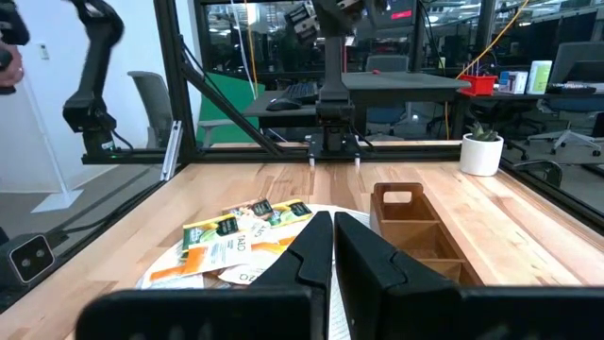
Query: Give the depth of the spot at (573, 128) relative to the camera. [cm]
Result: 359.4 centimeters
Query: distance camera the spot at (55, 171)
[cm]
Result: 259.5 centimeters
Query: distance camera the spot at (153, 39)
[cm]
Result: 337.2 centimeters
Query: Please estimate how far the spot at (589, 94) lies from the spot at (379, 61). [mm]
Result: 1506 millimeters
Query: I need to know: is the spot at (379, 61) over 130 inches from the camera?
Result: No
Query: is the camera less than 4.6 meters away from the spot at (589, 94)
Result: Yes
